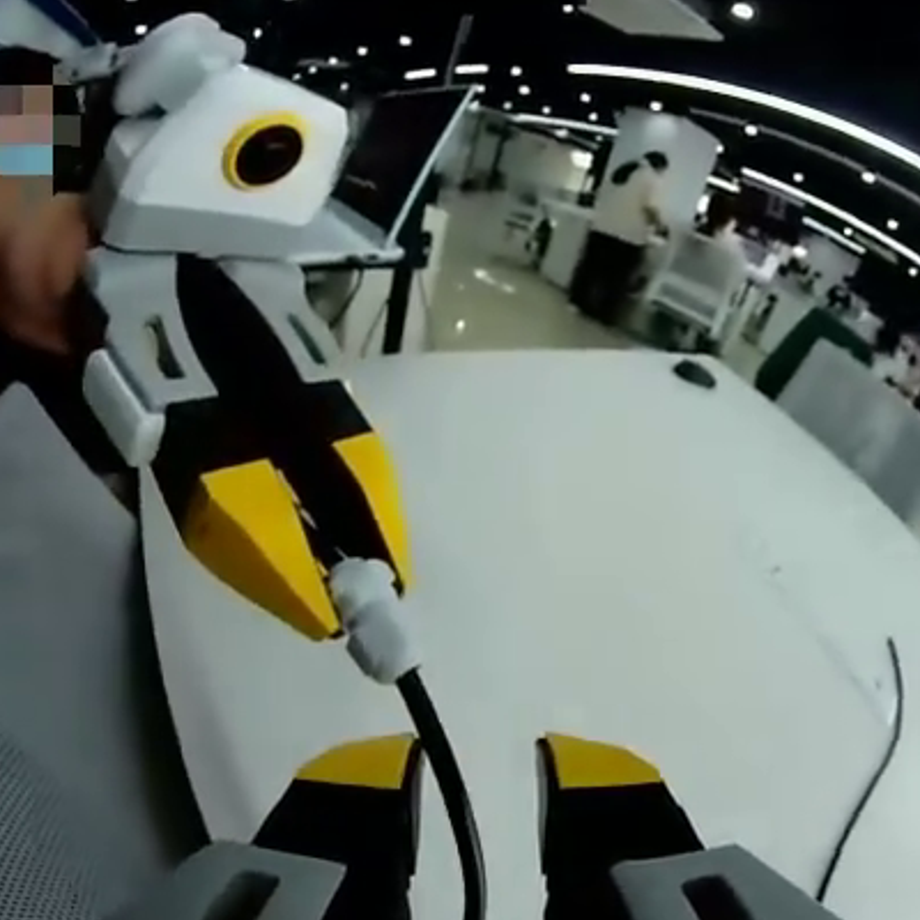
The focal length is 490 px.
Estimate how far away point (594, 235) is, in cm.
317.9
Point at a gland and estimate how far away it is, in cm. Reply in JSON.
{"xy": [364, 615], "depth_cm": 11.7}
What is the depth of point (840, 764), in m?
0.300
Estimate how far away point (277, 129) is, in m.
0.101
